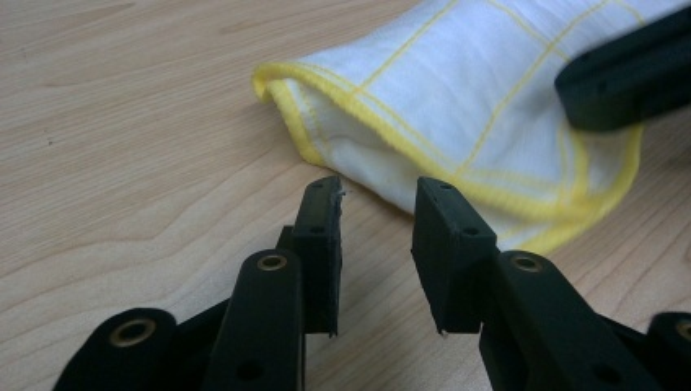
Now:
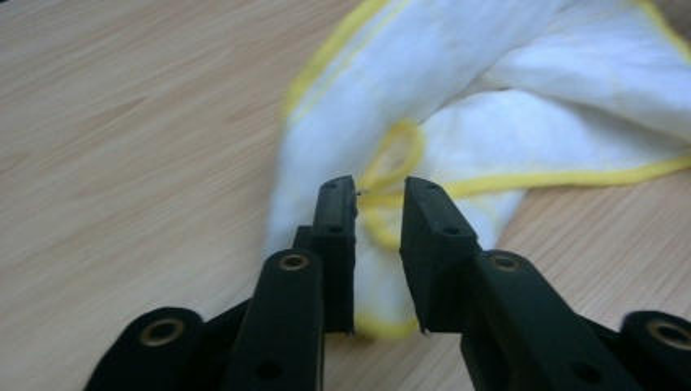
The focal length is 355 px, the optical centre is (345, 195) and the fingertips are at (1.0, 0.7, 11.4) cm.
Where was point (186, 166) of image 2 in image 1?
[171, 69]
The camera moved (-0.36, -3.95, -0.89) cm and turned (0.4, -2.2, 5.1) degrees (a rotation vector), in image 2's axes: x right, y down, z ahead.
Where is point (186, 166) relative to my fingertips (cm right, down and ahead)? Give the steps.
In image 1: (171, 69)
Lens distortion: small
Without the rotation = (171, 69) rotated by (-0.4, 2.2, -5.1) degrees = (178, 89)
Disparity in y = 89 - 166 = -77 px
Pixels from centre = 89 - 195 = -106 px
Depth = (focal length * move down - pixels from centre * move ahead) / disparity = (355 * (-3.95) - (-106) * (-0.89)) / (-77) = (-1402.25 - 94.34) / (-77) = -1496.59 / (-77) = 19.4 cm
Right of the camera = (x - centre x) * depth / focal length = (186 - 345) * 19.4 / 355 = -8.7 cm
Down from the camera = (y - centre y) * depth / focal length = (166 - 195) * 19.4 / 355 = -1.6 cm
From the fingertips = (right, down, depth) - fingertips = (-8.7, -1.6, 19.4) - (1.0, 0.7, 11.4) = (-9.7, -2.3, 8.0) cm
If I closed now, would that point be between the fingertips? no
